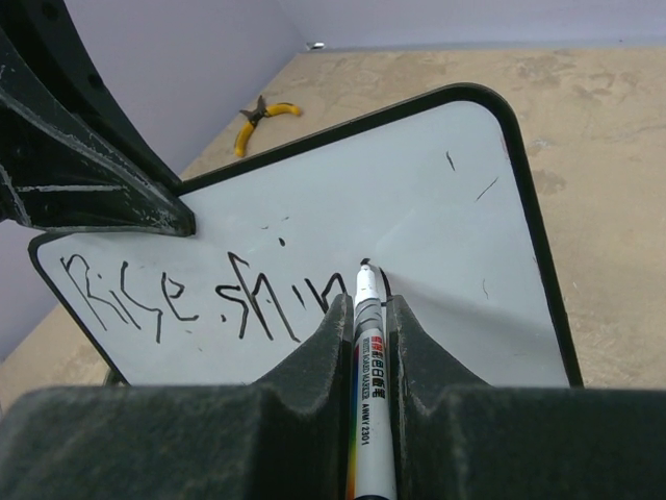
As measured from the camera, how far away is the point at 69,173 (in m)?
0.22

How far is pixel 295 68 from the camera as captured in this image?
2.644 feet

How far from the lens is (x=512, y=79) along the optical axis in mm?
483

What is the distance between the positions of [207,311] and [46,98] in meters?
0.13

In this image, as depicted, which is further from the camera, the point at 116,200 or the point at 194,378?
the point at 194,378

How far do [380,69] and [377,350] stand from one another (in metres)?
0.61

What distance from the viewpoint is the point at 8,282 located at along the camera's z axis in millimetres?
703

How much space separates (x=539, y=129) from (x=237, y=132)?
0.50 meters

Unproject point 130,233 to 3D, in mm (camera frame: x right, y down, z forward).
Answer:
(-109, -9, 257)

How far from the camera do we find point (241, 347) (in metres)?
0.27

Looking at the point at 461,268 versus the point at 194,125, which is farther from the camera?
the point at 194,125

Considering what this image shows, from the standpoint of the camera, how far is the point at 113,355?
1.047 ft

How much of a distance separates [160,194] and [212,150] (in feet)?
1.89

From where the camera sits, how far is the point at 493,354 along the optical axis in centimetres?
20.0

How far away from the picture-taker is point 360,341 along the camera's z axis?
12.1 centimetres

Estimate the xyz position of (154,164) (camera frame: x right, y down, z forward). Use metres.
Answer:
(-0.086, -0.042, 0.228)

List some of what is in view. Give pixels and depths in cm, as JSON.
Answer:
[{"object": "board", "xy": [416, 188], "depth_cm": 17.7}, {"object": "white marker", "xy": [369, 354], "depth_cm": 11.4}]

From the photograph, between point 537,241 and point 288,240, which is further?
point 288,240
